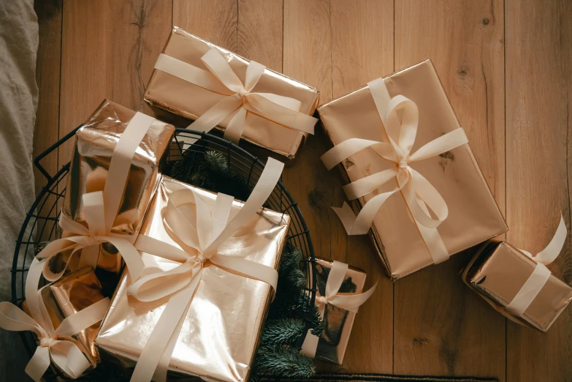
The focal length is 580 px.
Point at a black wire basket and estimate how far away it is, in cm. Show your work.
Location: (209, 143)
Opposite edges: (20, 231), (288, 194)
Apparent span = √((288 − 20)² + (231 − 194)²) = 271 px
True span ≈ 36.0 cm
Distance = focal length × true span / apparent span = 580 × 36.0 / 271 = 77.0 cm
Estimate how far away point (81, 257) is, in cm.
67.0
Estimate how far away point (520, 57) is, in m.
0.871
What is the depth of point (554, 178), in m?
0.868
